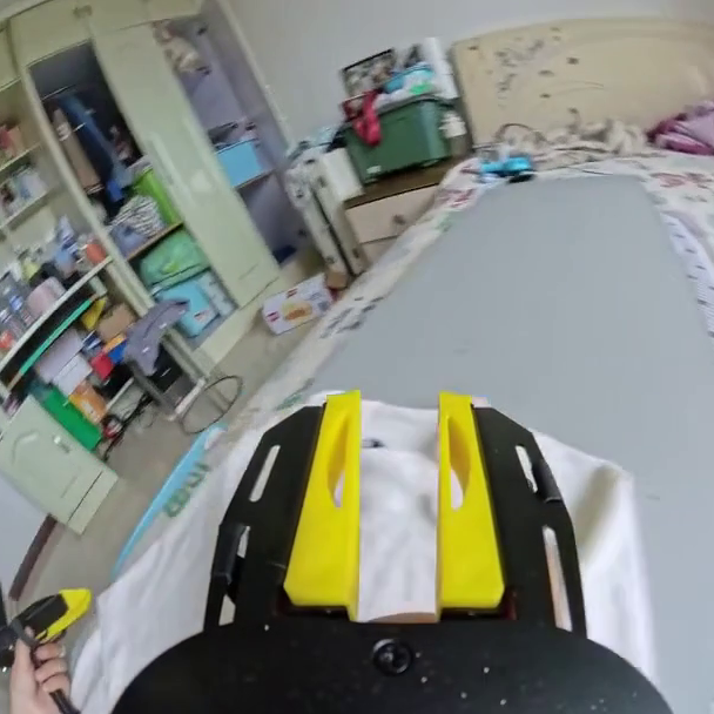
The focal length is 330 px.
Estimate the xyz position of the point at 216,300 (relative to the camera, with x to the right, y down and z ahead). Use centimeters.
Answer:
(-105.0, -44.0, 237.7)

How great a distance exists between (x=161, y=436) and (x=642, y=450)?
7.631 ft

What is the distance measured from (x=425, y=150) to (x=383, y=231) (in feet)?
1.661

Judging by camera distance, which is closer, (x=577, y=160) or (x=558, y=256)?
(x=558, y=256)

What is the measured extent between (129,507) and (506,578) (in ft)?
6.862

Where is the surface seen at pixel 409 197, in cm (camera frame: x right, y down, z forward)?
(24.0, -79.2, 154.0)

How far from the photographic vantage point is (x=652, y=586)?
130mm

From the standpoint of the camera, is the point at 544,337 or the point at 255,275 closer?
the point at 544,337

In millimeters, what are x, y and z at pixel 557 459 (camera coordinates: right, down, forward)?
(175, 87, 246)

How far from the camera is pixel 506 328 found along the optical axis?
1.374 feet

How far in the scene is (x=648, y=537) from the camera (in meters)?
0.157

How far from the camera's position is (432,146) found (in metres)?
1.571

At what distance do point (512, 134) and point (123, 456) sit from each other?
118.38 inches

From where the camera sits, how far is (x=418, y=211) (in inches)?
61.33

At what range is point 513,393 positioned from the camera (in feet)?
1.073

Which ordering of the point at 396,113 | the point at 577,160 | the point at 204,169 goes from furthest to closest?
the point at 204,169 → the point at 396,113 → the point at 577,160

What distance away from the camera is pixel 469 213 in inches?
35.70

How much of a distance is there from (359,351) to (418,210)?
4.233ft

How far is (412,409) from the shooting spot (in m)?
0.373

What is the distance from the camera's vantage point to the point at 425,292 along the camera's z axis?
1.950ft

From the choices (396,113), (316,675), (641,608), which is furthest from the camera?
(396,113)

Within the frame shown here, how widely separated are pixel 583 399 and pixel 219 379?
2145 millimetres
